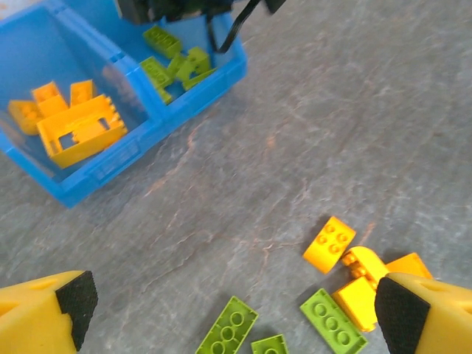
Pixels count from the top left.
Question: In the camera image, which way should you move to go from the green brick near (228,327) toward the orange brick near (330,244), left or right?
Answer: right

Question: If a laser pointer's dot moved from the green brick near (228,327) to the orange brick near (330,244) on a screen displaying this picture, would it travel left or right?
Answer: right

